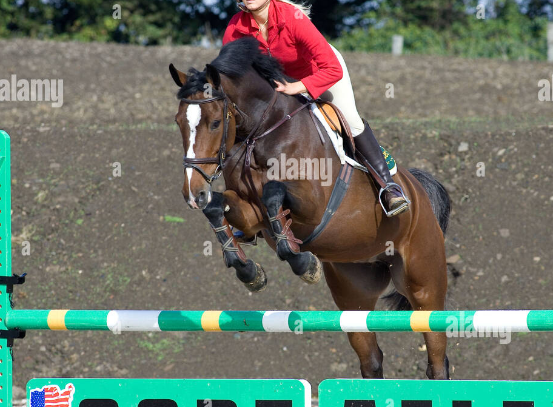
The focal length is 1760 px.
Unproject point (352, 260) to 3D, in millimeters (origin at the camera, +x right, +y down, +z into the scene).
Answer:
(458, 343, 10590)

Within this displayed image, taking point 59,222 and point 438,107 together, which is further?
point 438,107

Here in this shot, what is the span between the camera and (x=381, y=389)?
8130 mm

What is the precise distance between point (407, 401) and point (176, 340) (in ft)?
32.8

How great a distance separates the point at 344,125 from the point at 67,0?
114ft

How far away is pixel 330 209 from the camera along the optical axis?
32.1 feet

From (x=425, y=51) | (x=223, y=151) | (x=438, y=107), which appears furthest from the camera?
(x=425, y=51)

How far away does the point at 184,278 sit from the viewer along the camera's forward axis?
19033mm

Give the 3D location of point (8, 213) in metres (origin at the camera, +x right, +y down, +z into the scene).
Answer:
(-1.42, 0.05, 9.36)

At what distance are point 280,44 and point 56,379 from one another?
2.69 m

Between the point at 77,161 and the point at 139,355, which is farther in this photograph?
the point at 77,161

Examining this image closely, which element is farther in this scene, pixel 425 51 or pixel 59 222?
pixel 425 51

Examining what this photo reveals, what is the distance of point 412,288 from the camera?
11.4 metres

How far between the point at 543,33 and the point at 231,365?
2373 centimetres

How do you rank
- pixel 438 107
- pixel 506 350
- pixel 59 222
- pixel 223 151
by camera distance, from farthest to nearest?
pixel 438 107
pixel 59 222
pixel 506 350
pixel 223 151

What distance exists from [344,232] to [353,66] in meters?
22.9

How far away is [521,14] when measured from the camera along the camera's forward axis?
44.8 m

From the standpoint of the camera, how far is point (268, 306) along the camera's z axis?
18.6m

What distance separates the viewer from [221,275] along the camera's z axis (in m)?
19.1

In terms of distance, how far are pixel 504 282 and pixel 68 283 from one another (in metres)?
4.67

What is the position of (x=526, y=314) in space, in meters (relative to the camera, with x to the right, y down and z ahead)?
(1.18, 0.52, 8.29)

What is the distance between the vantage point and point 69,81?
3067 cm

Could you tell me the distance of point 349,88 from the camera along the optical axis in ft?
35.0
